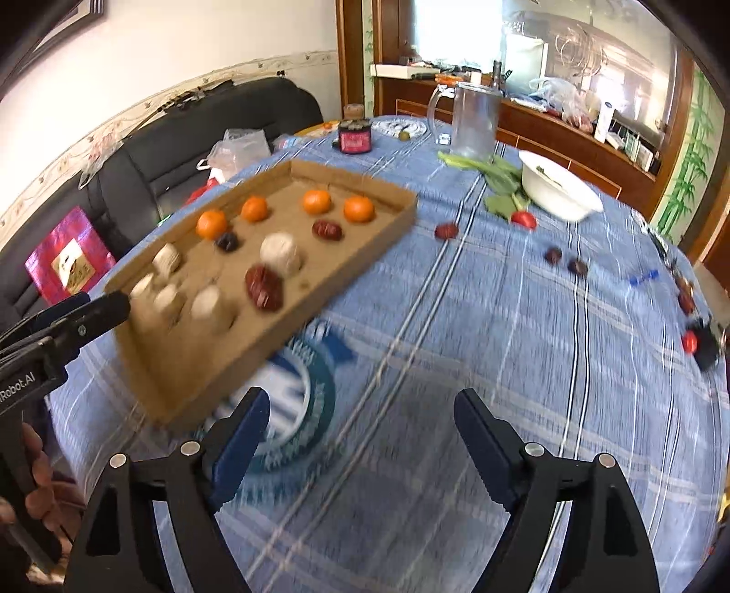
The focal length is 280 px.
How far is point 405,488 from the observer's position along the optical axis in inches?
5.67

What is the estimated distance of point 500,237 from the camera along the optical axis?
0.924 ft

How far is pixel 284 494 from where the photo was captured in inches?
5.57

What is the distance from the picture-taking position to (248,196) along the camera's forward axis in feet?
1.063

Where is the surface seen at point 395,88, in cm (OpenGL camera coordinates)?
(15.2, 99.2, -92.6)

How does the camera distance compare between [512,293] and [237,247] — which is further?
[237,247]

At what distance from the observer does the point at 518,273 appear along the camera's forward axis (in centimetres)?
25.0

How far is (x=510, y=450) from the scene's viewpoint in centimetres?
6.6

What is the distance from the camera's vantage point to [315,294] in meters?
0.203

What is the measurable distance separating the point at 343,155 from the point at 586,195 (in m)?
0.409

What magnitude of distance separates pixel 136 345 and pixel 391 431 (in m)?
0.241

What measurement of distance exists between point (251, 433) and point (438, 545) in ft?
0.433

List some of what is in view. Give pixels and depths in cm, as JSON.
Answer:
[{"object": "red date", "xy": [446, 231], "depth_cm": 27.2}, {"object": "desk", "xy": [525, 365], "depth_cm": 19.1}]

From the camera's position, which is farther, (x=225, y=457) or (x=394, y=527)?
(x=394, y=527)

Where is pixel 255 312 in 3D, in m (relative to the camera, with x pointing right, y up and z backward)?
(-0.088, 0.002, -0.224)

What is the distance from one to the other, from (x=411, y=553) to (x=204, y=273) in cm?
29.8

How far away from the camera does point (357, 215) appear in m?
0.284

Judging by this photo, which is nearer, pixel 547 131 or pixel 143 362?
pixel 143 362
